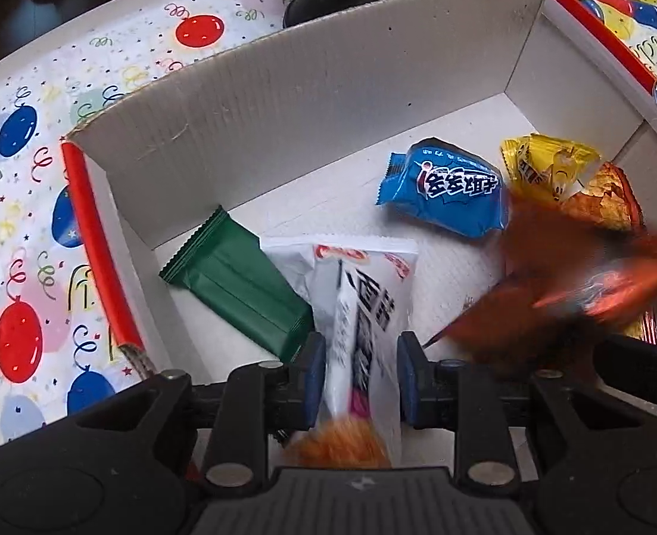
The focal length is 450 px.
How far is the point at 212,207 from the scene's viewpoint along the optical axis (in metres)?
0.25

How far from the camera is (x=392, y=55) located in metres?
0.22

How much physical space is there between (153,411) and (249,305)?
0.15 metres

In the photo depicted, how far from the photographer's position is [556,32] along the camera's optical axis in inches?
8.78

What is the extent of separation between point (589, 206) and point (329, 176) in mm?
154

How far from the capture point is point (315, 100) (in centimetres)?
22.0

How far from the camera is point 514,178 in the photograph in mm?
264

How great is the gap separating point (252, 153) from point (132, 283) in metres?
0.11

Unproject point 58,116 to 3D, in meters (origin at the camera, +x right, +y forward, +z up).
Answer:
(-0.219, 0.295, 0.115)

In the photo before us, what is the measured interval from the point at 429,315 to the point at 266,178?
0.12 meters

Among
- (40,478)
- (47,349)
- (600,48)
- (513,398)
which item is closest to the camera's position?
(40,478)

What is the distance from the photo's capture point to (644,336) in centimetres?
15.4

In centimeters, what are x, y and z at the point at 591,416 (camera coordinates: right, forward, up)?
(5.3, 7.7, -3.2)

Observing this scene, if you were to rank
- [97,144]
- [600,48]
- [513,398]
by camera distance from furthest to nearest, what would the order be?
[600,48]
[97,144]
[513,398]

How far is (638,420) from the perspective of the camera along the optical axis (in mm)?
65

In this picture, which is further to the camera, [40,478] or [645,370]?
[645,370]

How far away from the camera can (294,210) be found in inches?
10.35

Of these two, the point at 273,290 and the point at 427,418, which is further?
the point at 273,290

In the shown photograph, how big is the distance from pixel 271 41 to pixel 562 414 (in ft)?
0.57

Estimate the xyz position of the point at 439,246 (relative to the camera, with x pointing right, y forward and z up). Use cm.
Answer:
(6.4, 25.5, 1.2)

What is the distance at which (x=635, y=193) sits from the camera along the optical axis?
0.23m

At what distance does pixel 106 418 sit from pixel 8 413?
0.21 m

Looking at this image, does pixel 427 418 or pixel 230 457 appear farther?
pixel 427 418
